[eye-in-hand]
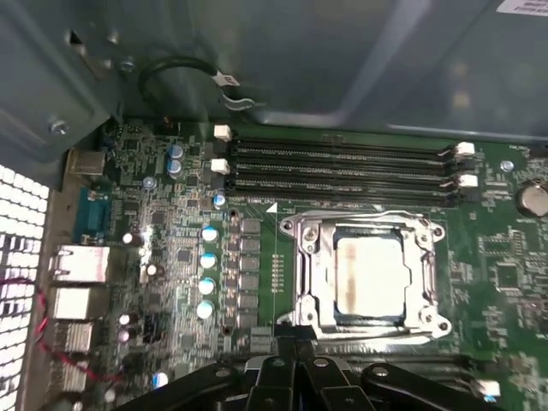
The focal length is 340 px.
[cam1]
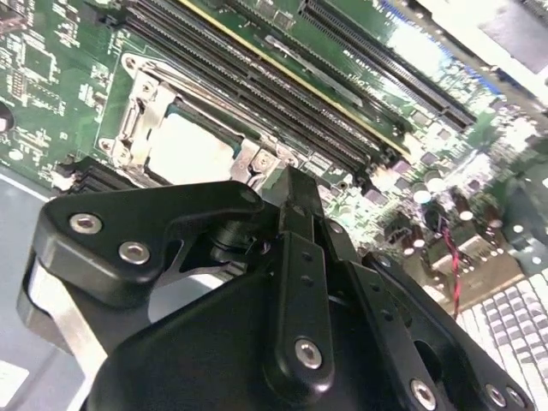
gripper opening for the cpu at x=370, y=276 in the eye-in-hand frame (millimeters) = 45
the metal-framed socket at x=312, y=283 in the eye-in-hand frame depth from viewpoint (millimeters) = 193
